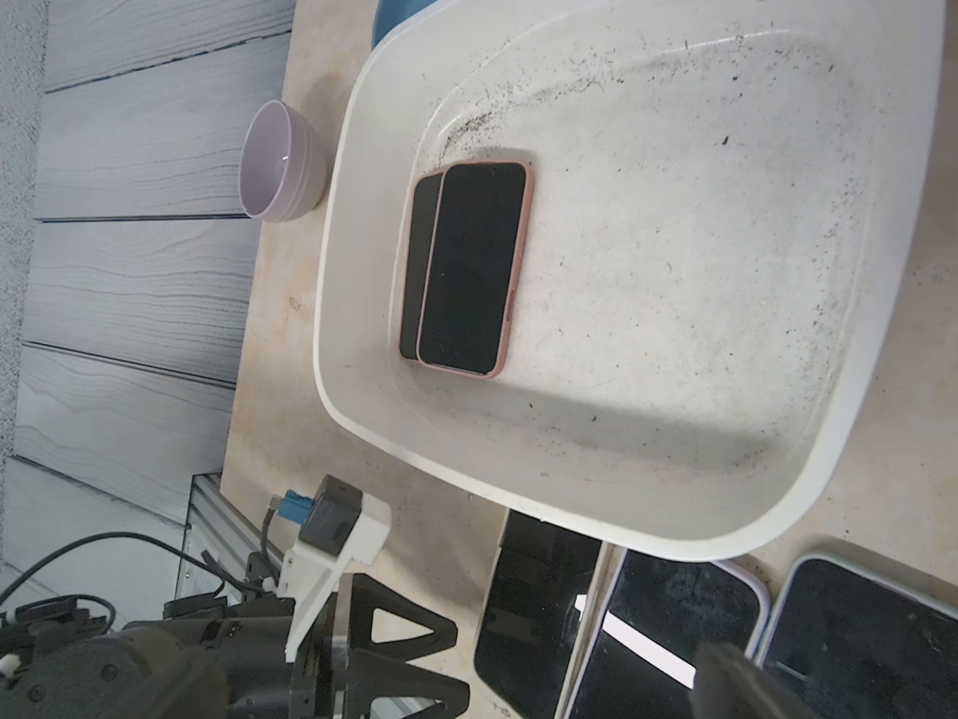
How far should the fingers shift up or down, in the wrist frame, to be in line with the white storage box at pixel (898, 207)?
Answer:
5.7 cm up.
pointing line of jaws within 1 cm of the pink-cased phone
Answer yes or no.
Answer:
No.
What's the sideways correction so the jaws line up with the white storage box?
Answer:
14.2 cm right.
